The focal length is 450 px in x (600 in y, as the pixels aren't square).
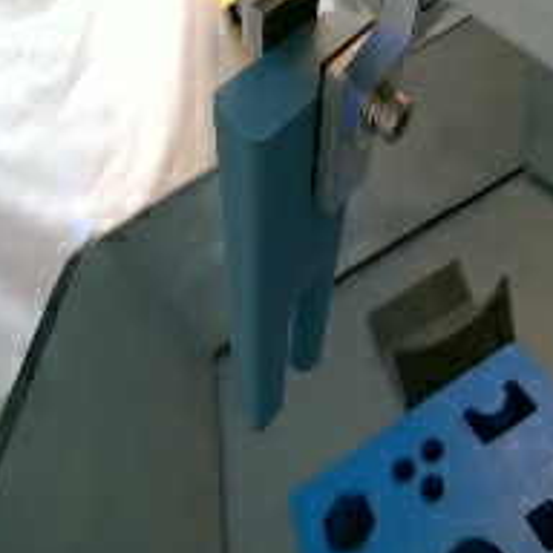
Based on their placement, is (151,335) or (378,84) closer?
(378,84)

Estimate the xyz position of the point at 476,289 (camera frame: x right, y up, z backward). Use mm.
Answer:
(240, -12, -539)

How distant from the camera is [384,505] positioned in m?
0.360

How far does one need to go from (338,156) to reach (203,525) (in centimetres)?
39.6

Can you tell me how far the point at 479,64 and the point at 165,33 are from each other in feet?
1.616

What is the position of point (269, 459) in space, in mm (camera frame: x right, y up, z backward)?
(-8, -151, -504)

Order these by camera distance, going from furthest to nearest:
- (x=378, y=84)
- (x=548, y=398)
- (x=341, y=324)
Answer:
(x=341, y=324) → (x=548, y=398) → (x=378, y=84)

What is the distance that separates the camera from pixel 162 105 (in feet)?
2.398

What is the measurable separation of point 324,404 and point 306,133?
42.4cm

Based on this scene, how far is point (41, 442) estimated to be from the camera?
423 mm

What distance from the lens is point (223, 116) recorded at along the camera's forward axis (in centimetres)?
11.8

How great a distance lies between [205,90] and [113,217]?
23.0 centimetres

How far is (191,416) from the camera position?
549 mm

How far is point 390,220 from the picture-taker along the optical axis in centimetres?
65.6

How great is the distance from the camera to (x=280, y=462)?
0.495 m

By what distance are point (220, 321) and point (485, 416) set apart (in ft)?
1.264

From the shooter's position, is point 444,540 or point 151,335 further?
point 151,335

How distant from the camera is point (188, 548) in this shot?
16.79 inches

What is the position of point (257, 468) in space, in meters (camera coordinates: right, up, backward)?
(-0.020, -0.157, -0.503)

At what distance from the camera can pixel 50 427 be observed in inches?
17.27

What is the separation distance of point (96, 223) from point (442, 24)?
636mm

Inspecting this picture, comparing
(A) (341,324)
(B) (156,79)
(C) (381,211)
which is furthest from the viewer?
(B) (156,79)
